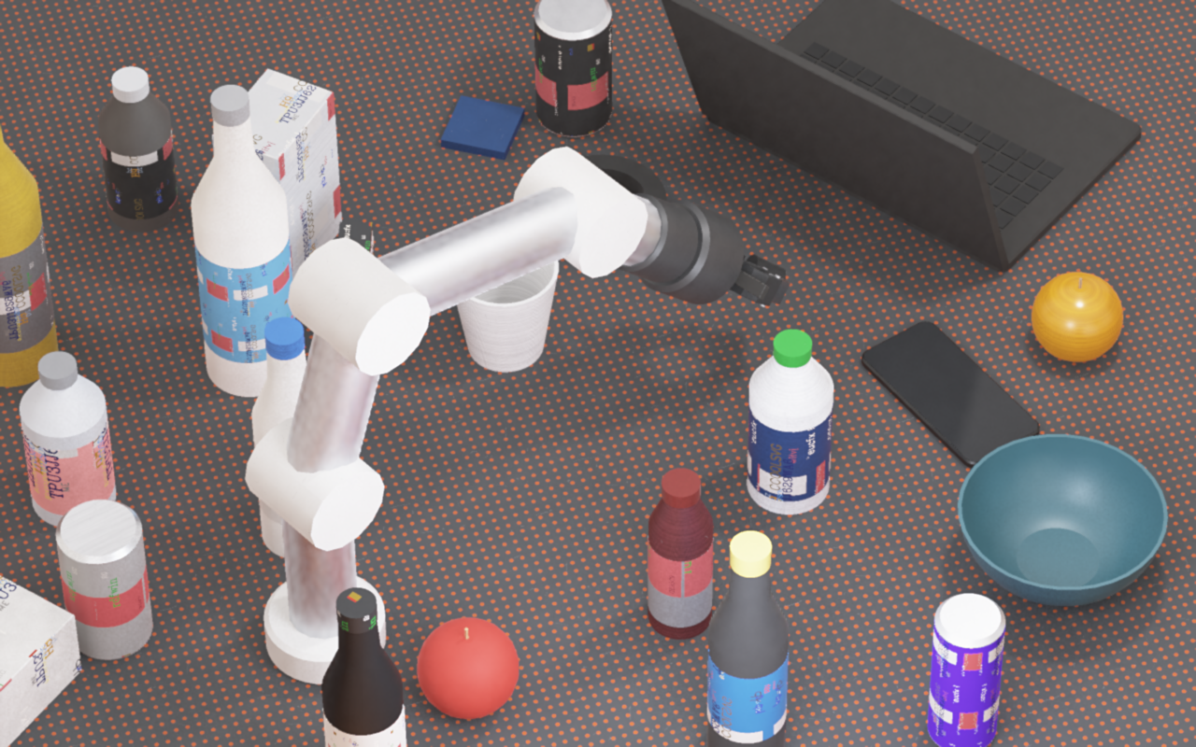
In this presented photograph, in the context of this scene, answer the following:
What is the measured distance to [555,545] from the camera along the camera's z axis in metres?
3.833

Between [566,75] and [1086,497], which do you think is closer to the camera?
[1086,497]

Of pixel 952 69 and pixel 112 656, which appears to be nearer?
pixel 112 656

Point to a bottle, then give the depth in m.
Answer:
[239,249], 3.823 m

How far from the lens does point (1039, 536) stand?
150.83 inches

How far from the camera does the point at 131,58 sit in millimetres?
4230

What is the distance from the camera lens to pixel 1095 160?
4.116 metres

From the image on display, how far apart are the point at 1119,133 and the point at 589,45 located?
0.466m

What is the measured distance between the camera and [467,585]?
380.5 cm

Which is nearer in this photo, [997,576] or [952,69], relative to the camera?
[997,576]

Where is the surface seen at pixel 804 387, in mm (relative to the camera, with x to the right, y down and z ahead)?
(161, 11, 3767)

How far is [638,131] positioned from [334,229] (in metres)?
0.288

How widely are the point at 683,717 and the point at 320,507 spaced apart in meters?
0.343

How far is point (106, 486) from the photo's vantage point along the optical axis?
3.841 m

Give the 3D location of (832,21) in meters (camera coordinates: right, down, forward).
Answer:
(0.206, -0.311, 4.240)

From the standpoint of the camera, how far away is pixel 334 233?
13.356ft

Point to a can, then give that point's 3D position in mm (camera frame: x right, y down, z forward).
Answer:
(105, 578), at (-377, 157, 3680)

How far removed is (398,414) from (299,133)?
0.244m

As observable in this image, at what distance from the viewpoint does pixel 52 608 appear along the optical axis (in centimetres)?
370.2
